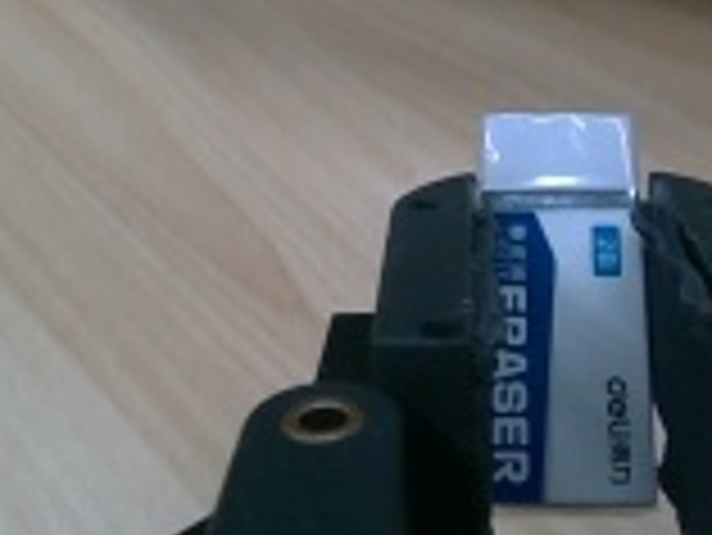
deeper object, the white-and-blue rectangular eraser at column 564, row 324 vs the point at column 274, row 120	The point at column 274, row 120.
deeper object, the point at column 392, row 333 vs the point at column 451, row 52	The point at column 451, row 52.
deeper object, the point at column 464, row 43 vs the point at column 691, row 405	The point at column 464, row 43.
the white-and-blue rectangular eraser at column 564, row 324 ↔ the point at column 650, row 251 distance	1.1 cm.
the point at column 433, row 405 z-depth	7.4 cm.
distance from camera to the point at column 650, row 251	9.1 cm.
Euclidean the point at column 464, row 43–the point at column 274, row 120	5.0 cm.
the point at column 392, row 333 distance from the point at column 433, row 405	0.6 cm.
